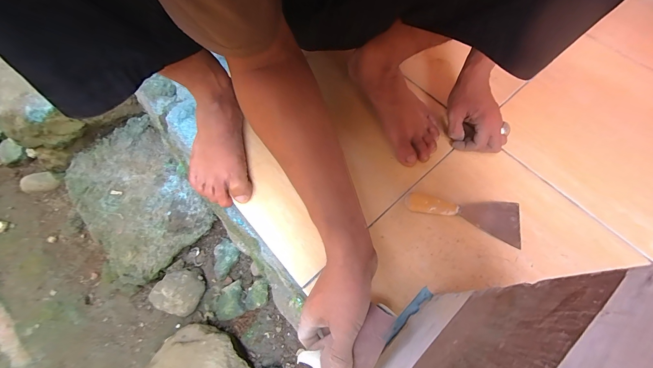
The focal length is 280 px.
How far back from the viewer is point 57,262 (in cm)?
82.9

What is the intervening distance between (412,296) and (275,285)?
1.245 ft

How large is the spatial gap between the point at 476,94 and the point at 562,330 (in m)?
0.381

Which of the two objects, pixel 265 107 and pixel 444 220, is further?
pixel 444 220

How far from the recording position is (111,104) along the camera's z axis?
0.765 feet

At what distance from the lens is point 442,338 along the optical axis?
230 mm

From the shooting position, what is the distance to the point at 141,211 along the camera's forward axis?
31.01 inches

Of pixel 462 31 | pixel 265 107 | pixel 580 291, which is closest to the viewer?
pixel 580 291

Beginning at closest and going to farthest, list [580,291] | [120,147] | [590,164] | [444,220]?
[580,291], [444,220], [590,164], [120,147]

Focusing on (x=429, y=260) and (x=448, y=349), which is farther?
(x=429, y=260)

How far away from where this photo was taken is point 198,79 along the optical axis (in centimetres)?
35.9

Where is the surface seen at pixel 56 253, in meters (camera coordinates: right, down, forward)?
(-0.823, 0.211, 0.841)

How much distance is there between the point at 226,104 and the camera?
1.337ft

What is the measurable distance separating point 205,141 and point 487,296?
1.281ft

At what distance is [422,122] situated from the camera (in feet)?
1.535

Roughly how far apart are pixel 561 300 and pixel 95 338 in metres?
1.035

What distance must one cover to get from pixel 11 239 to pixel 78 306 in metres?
0.306

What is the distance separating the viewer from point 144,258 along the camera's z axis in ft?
2.507

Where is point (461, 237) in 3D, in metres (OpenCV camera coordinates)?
(0.199, 0.079, 0.407)

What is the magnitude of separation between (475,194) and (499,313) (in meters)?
0.274

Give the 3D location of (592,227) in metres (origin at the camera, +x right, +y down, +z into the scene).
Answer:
(0.396, 0.065, 0.412)

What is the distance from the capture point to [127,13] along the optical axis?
0.241 meters
